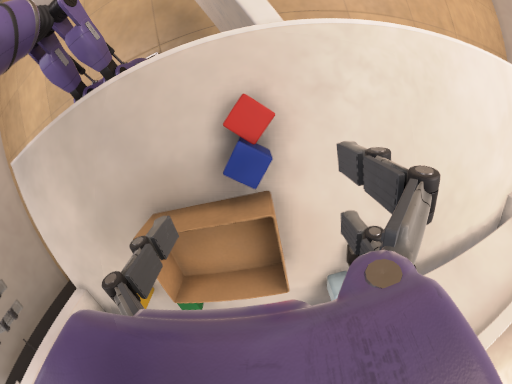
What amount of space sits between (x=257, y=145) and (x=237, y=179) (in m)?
0.057

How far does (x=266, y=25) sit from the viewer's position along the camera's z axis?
0.224 m

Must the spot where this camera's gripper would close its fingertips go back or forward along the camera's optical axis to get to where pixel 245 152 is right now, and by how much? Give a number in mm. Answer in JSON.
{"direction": "forward", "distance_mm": 105}

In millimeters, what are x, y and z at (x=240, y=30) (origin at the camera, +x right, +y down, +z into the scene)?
(-22, -230, 227)

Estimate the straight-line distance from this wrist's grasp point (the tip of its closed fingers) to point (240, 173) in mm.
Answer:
123

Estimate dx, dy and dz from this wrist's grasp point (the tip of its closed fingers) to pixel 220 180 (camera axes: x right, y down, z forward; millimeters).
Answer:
(-55, -32, 172)

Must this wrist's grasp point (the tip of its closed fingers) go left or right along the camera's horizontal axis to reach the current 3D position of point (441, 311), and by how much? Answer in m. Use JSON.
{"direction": "right", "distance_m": 0.029}

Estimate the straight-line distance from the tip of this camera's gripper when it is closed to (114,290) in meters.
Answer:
0.105

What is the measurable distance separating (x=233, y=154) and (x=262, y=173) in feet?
0.146

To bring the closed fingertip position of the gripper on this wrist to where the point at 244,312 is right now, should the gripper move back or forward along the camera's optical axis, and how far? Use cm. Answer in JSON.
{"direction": "back", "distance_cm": 10.9}

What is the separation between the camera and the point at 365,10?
82.1 cm

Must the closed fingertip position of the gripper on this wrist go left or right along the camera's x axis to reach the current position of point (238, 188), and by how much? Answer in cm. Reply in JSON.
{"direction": "left", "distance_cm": 2.7}

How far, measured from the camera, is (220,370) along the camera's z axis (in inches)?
0.80

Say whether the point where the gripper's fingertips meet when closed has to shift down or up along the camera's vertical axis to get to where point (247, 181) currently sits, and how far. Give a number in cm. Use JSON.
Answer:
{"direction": "up", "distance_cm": 2.7}

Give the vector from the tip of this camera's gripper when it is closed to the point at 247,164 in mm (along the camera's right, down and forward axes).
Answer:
(-9, -48, 111)

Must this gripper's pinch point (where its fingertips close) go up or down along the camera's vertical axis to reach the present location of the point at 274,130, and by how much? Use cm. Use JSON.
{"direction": "up", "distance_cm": 10.3}

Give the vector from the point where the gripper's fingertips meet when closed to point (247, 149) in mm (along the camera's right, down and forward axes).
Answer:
(-9, -66, 103)

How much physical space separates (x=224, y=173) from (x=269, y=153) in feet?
0.214

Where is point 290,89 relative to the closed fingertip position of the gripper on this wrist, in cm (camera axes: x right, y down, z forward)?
(5.1, -16.0, 11.8)

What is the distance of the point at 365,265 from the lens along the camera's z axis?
3.4 centimetres
